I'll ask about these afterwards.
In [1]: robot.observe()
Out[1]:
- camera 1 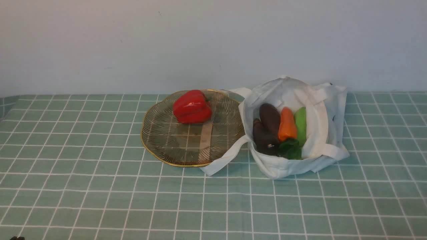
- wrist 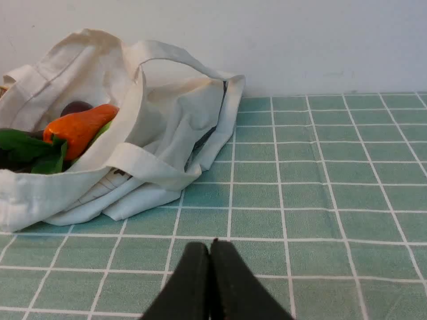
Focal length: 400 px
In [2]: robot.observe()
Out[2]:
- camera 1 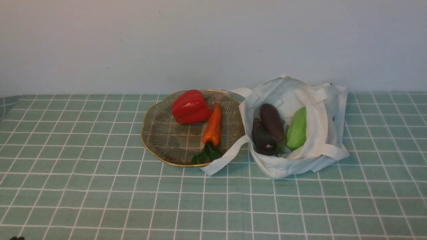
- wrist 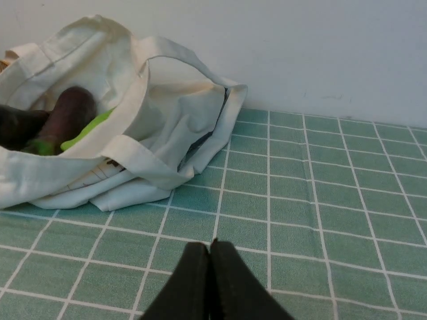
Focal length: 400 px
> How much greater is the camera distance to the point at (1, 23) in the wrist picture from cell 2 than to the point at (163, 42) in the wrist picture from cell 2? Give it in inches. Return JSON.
{"value_in": 4.9}
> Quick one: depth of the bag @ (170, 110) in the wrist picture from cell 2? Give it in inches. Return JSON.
{"value_in": 17.3}
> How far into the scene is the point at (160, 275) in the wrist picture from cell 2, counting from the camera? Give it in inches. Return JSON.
{"value_in": 12.4}
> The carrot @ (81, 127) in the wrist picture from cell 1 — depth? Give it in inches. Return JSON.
{"value_in": 16.1}
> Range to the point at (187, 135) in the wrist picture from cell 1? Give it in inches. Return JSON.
{"value_in": 16.6}
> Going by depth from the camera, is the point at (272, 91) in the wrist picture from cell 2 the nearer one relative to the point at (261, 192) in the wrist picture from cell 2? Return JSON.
{"value": false}
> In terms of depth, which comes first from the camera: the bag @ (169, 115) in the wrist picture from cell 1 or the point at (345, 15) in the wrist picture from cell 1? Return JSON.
{"value": "bag @ (169, 115) in the wrist picture from cell 1"}
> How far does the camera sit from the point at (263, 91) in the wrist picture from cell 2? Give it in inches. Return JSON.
{"value_in": 22.2}
